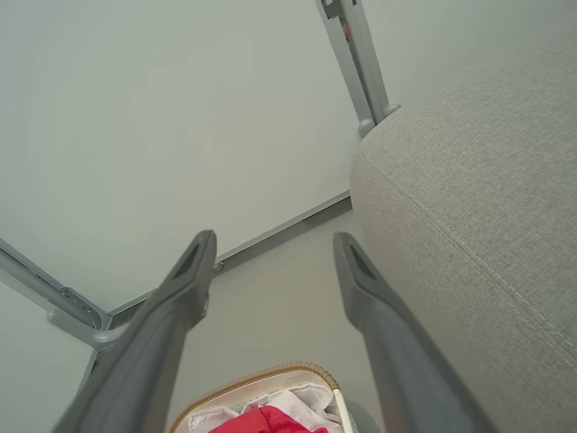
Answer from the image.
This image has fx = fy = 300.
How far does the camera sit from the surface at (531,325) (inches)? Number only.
7.9
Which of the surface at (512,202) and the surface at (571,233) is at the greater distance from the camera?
surface at (512,202)
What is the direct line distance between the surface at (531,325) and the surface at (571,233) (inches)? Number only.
2.7
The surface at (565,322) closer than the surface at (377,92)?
yes
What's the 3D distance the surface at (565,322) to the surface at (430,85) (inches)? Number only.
27.9
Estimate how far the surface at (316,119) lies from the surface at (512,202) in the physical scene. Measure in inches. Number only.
22.2
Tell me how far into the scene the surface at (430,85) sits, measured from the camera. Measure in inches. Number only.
29.7
